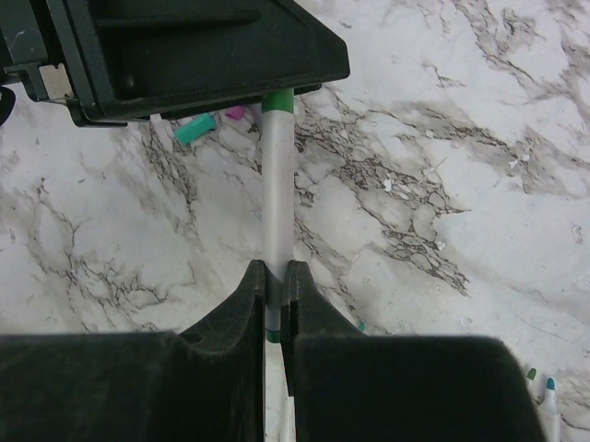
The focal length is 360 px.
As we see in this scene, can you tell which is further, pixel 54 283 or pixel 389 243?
pixel 54 283

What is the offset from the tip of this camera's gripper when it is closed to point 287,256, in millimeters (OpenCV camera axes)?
(3, -5, -8)

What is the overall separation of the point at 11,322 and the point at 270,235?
0.900 ft

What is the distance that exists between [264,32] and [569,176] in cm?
23.3

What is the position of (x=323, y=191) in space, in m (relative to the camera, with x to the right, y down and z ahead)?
(0.019, -0.023, 0.264)

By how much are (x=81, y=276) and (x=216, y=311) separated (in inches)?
9.60

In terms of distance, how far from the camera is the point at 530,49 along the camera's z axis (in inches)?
9.99

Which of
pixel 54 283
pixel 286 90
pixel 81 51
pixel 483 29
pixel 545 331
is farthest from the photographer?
pixel 54 283

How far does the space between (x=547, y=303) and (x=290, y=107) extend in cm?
21.7

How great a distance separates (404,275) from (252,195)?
123 mm

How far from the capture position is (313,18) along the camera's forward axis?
123mm

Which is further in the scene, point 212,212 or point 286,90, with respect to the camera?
point 212,212

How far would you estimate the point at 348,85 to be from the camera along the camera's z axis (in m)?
0.269

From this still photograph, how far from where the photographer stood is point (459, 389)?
3.1 cm

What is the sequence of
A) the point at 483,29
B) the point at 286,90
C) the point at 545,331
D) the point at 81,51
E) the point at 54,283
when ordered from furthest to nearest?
the point at 54,283
the point at 483,29
the point at 545,331
the point at 286,90
the point at 81,51

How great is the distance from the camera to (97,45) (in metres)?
0.095

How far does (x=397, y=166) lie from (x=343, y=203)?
0.047 meters

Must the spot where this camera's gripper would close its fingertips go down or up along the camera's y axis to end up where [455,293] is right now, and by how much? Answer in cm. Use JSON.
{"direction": "down", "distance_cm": 3.0}

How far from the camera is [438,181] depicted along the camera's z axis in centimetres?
25.4

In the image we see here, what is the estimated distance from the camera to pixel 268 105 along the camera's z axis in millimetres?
136

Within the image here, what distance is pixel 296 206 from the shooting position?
0.265 metres

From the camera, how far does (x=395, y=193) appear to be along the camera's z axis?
0.842ft

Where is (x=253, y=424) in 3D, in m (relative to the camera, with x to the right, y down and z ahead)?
(-0.009, 0.041, 0.073)

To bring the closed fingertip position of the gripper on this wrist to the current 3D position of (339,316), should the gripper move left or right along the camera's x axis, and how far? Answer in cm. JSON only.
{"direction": "right", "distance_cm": 1.7}

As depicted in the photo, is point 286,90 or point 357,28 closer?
point 286,90

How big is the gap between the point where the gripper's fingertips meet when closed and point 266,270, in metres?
0.017

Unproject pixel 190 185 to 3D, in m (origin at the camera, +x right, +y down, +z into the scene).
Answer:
(-0.082, -0.029, 0.278)
